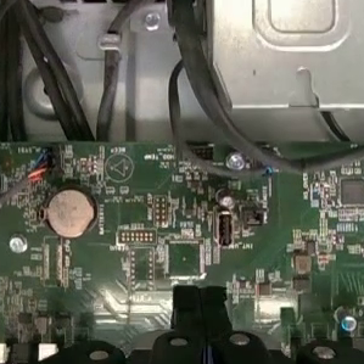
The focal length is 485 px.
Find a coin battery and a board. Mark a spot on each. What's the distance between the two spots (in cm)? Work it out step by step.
Coin battery: at (72, 211), depth ≈ 20.4 cm
Board: at (150, 188), depth ≈ 21.0 cm
Difference across the image ≈ 3.4 cm
Depth difference = 21.0 - 20.4 = 0.6 cm
Distance = √(difference across the image² + depth difference²) = √(3.4² + 0.6²) = 3.5 cm
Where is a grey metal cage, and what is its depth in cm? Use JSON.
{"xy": [308, 5], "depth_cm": 13.1}
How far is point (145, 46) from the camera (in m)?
0.228
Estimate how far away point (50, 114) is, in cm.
22.7
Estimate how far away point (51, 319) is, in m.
0.208
